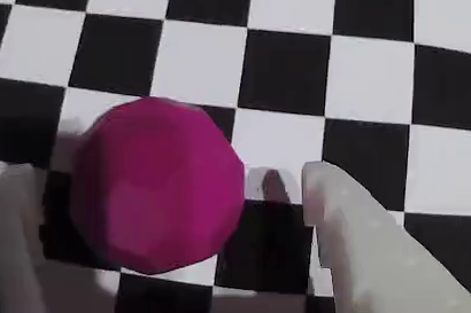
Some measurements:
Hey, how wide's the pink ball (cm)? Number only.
3.1

